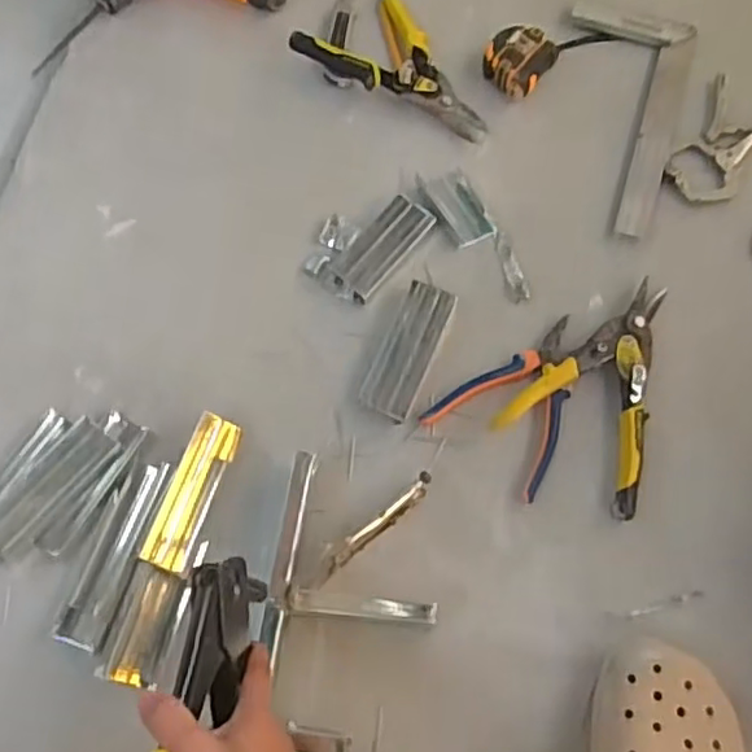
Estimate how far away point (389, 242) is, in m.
0.791
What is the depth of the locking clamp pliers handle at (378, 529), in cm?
68.3
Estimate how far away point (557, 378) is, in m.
0.712
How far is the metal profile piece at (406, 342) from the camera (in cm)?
76.2
